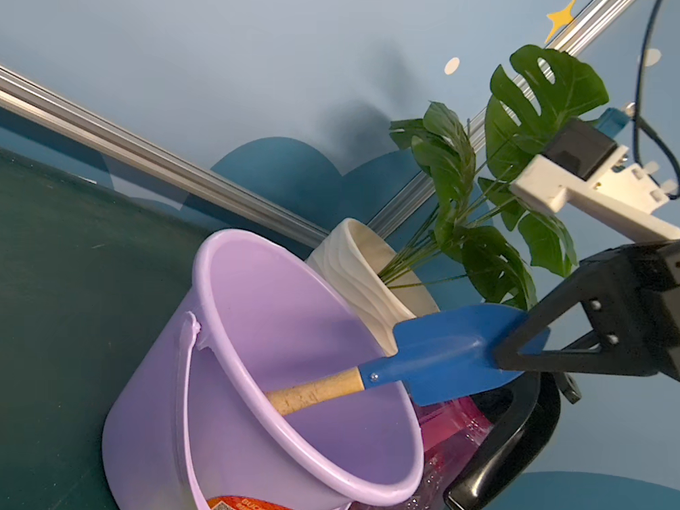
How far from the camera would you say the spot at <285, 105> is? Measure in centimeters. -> 64.5
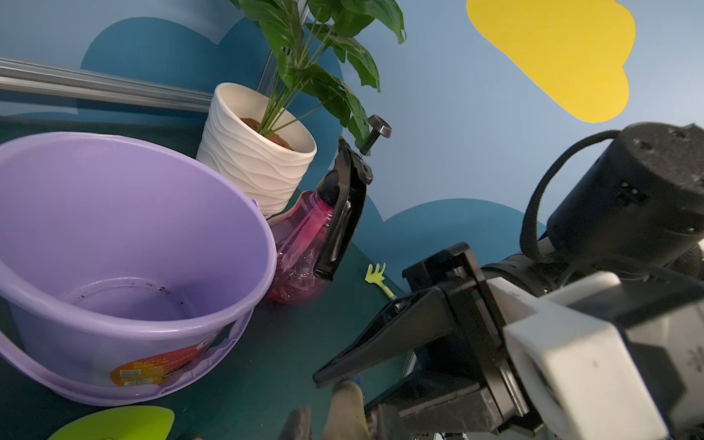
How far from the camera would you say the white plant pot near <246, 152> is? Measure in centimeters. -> 47.7
